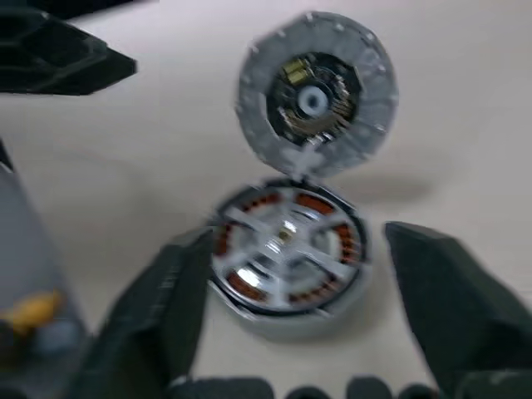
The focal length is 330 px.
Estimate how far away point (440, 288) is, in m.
0.075
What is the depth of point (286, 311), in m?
0.164
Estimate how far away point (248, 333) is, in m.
0.172
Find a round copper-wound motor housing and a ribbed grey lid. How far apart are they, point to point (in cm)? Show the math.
Round copper-wound motor housing: pixel (248, 291), depth ≈ 17.1 cm
Ribbed grey lid: pixel (314, 94), depth ≈ 18.7 cm
Gap in the image plane ≈ 11.4 cm
Depth gap = 18.7 - 17.1 = 1.6 cm
Straight-line distance = √(gap in the image plane² + depth gap²) = √(11.4² + 1.6²) = 11.5 cm
